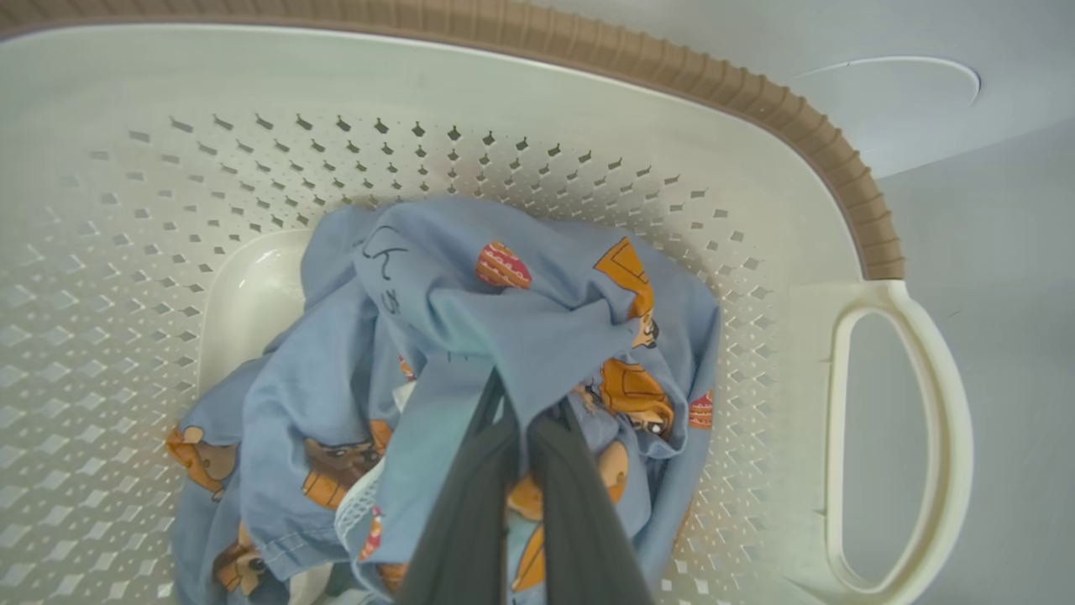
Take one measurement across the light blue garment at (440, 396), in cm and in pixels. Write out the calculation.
Real size ≈ 22.2 cm
Opposite edges: (194, 408), (713, 384)
Size in the image = √((713 − 194)² + (408 − 384)²) = 520 px
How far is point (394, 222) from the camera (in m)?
0.13
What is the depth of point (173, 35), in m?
0.09
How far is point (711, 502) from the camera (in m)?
0.19
